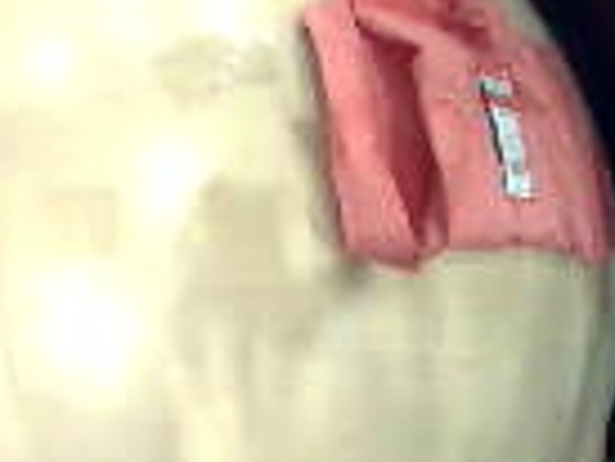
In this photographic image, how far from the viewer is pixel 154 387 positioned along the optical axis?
200mm

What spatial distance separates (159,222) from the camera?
0.209m

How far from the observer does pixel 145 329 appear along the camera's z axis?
20.1cm

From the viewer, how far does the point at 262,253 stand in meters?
0.226

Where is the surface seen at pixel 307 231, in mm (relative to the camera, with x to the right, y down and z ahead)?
(0, 0, 236)

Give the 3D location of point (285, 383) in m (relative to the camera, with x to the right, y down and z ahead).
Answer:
(-0.007, 0.095, 0.227)

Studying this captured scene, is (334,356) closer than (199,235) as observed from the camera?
No

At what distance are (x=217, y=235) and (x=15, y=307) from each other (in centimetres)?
15.2

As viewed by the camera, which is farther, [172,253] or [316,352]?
[316,352]

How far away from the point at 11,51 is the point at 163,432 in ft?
1.028

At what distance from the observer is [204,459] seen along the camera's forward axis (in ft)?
0.682

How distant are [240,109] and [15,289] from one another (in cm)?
19.8

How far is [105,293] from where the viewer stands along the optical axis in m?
0.194

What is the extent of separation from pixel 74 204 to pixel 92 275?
52 millimetres

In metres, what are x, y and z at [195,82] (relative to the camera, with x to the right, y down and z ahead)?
(-0.059, -0.098, 0.224)

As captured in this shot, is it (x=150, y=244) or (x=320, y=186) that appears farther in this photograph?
(x=320, y=186)

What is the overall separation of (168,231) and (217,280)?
1.72 inches

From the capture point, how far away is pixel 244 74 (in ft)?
0.766

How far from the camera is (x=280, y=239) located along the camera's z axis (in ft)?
0.756

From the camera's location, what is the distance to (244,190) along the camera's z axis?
22.6 centimetres

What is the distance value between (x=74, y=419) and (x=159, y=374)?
0.077m
